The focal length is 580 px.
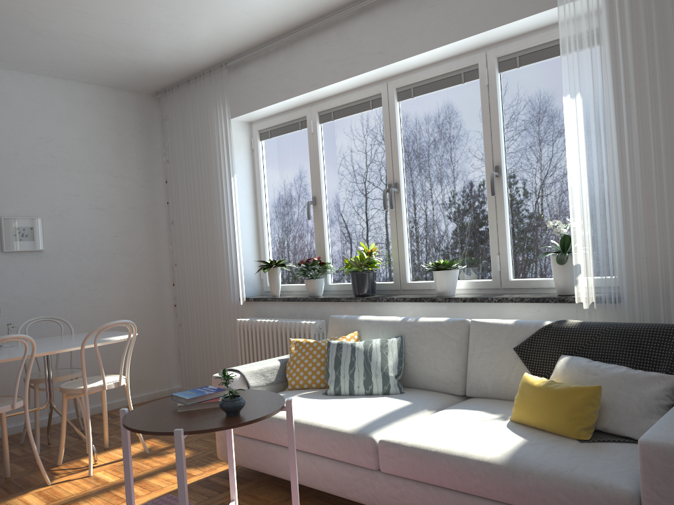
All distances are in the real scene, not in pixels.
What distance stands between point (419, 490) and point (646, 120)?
1.95 meters

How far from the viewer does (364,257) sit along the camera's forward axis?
4077 mm

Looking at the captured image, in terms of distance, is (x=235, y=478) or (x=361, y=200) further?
(x=361, y=200)

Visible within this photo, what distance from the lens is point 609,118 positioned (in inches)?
111

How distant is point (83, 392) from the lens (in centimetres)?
363

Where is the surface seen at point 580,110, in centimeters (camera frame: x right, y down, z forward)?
(122, -76, 292)

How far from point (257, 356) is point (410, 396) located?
1757mm

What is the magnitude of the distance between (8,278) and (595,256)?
14.0ft

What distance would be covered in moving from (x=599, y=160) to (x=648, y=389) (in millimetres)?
1155

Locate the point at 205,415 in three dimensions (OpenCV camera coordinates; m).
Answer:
(-0.49, 0.57, 2.15)

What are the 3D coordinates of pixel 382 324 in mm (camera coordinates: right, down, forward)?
(270, 371, 3497)

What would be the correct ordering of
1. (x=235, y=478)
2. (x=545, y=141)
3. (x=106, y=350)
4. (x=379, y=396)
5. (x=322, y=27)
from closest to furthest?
1. (x=235, y=478)
2. (x=379, y=396)
3. (x=545, y=141)
4. (x=322, y=27)
5. (x=106, y=350)

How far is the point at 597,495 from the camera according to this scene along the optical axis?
1896 mm

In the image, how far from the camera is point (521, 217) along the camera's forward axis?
3492 millimetres

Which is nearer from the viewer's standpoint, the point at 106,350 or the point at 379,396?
the point at 379,396

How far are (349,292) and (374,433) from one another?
1911 millimetres

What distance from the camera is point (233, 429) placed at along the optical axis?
3224 millimetres

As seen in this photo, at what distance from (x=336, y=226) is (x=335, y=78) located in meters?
1.10

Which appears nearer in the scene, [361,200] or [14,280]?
[361,200]

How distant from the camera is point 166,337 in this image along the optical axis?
563 centimetres

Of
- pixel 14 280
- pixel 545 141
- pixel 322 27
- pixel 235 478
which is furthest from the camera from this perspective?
pixel 14 280

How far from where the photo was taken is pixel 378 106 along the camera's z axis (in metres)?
4.16

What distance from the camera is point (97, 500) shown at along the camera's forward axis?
3.16 metres
